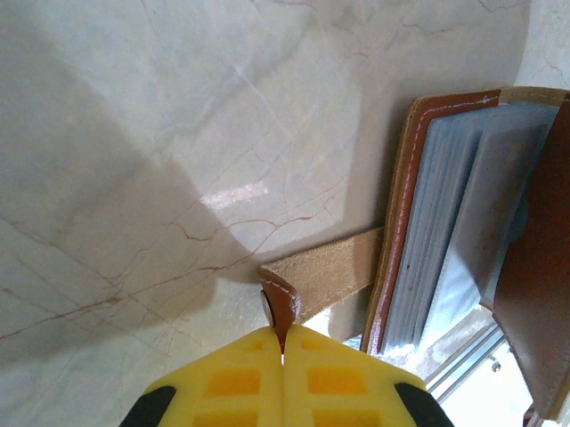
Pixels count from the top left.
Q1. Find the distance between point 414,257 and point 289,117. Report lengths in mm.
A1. 67mm

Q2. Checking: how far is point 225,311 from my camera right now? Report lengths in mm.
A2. 90mm

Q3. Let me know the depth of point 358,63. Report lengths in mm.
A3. 85mm

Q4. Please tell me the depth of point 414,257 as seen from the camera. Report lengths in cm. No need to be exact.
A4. 12cm

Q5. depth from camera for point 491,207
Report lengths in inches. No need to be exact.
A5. 5in

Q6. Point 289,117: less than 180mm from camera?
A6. Yes

